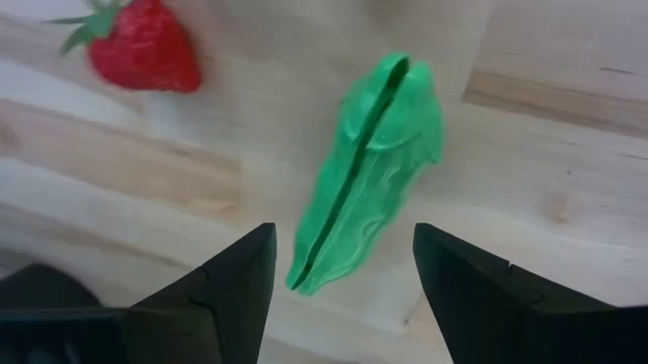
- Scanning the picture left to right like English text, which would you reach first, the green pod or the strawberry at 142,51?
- the strawberry
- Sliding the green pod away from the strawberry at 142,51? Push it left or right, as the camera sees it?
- right
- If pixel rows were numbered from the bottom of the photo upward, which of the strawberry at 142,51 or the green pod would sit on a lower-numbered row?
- the green pod
